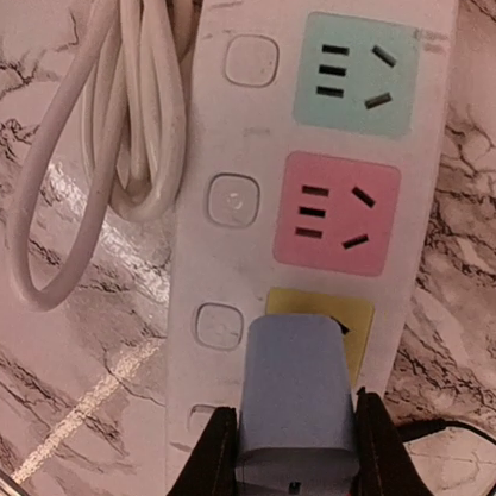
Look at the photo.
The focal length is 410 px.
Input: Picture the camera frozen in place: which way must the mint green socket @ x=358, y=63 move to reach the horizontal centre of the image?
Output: Left
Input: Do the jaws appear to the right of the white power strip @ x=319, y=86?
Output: No
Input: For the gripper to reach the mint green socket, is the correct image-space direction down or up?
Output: Up
